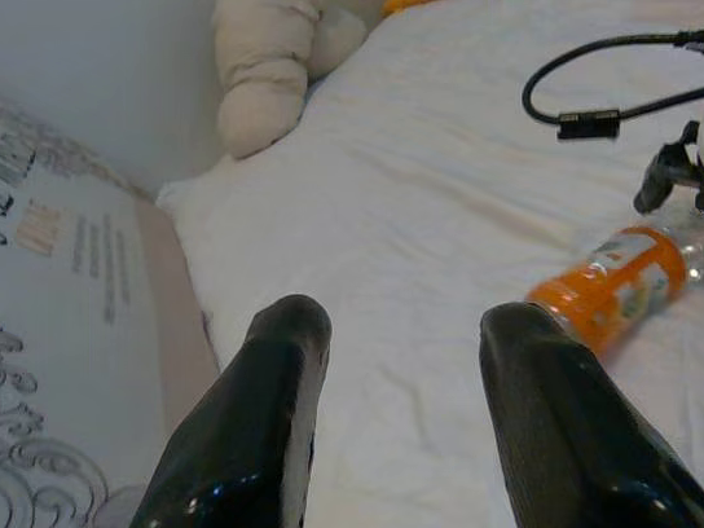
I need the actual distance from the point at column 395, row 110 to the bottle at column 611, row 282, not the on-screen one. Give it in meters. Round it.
approx. 0.57 m
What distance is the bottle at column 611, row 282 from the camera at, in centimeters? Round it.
approx. 34 cm
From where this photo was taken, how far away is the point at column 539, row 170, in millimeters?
approx. 532 mm
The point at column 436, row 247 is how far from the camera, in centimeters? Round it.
approx. 53 cm
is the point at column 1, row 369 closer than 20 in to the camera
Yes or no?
yes
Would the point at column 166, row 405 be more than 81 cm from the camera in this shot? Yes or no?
no
